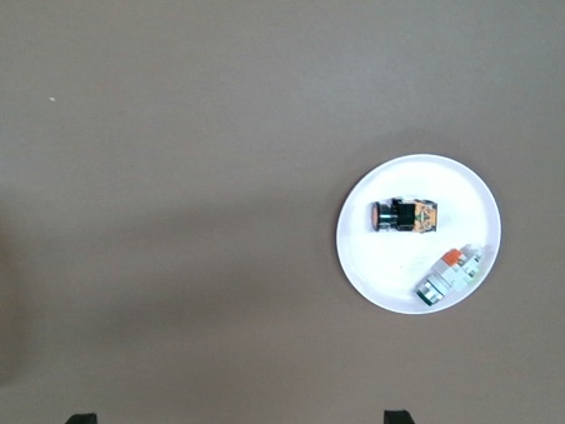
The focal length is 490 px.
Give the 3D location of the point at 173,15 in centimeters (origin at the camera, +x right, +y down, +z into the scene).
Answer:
(-12.0, -21.4, 54.0)

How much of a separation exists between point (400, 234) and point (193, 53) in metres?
0.311

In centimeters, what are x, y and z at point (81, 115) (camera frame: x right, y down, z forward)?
(-23.0, -11.0, 55.7)

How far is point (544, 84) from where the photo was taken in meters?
0.543

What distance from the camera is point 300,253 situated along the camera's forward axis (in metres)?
0.575

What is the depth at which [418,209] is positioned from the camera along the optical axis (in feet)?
1.765

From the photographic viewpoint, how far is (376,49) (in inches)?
21.33

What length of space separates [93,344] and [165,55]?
362mm

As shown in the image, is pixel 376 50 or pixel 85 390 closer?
pixel 376 50

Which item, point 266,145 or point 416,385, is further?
point 416,385

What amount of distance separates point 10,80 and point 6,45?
0.123 feet

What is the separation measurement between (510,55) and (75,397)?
66.4 cm

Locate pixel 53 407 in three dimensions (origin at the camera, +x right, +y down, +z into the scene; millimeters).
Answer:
(-301, 256, 610)

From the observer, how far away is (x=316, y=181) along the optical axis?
0.564m

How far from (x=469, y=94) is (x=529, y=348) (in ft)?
1.034

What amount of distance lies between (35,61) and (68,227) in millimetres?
190

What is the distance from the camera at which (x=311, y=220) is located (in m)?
0.570

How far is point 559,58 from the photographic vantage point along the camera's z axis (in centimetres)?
53.9

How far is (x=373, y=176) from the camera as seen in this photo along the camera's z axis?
553mm

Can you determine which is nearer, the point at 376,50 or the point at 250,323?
the point at 376,50

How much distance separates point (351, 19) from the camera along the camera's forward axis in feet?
1.764
